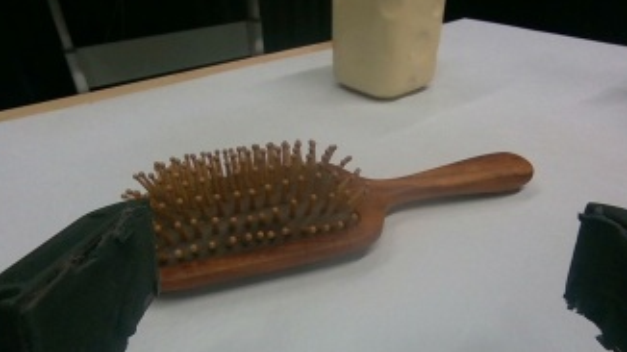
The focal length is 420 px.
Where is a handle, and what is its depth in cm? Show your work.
Position in the image: (495, 174)
Edges: (448, 163), (452, 194)
Size in pixels = √((452 - 448)² + (194 - 163)²) = 31 px
True size ≈ 2.0 cm
Distance from the camera = focal length · true size / size in pixels = 420 · 2.0 / 31 = 27.1 cm
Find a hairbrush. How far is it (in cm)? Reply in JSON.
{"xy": [264, 208], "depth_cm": 19.9}
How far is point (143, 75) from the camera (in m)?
1.67
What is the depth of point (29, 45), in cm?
136.6
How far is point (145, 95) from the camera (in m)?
0.42
